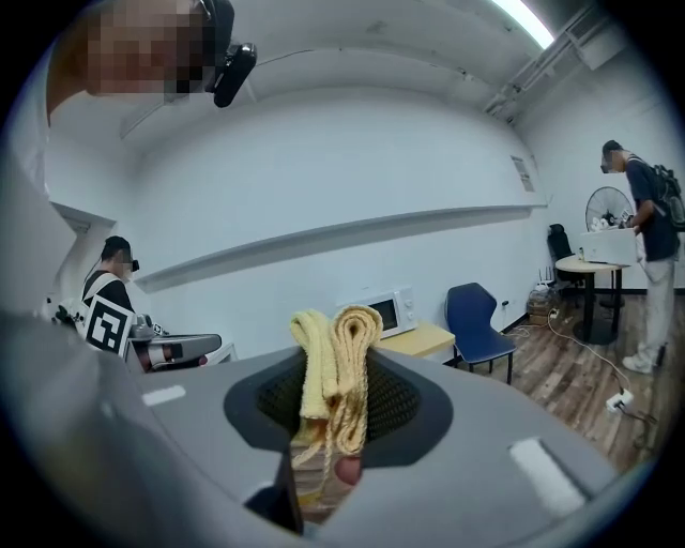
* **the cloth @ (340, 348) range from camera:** 8.8 centimeters
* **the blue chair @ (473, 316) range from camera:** 107.8 centimeters
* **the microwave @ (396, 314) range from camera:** 85.0 centimeters
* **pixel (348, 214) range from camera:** 114.1 centimeters
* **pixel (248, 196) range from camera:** 108.0 centimeters
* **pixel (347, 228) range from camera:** 129.6 centimeters
